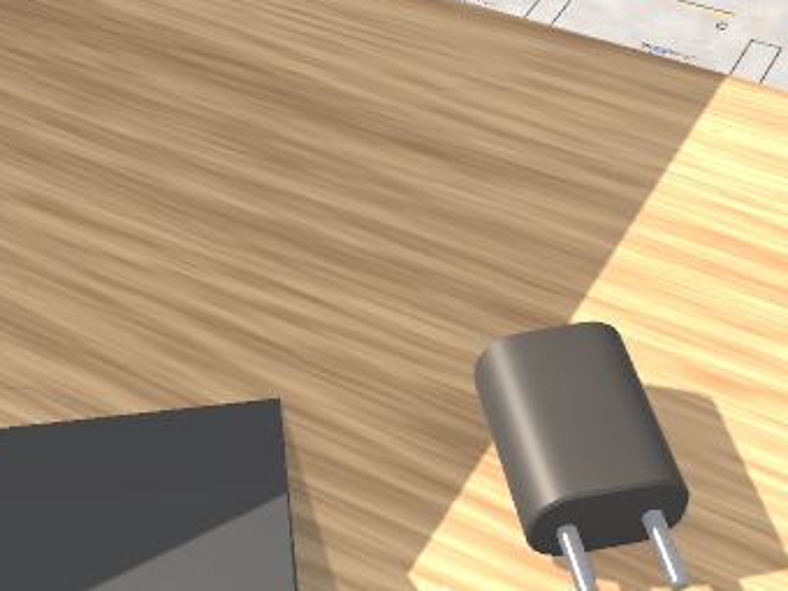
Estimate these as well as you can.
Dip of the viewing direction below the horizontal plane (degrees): 47 deg
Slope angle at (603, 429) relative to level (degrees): 0 deg
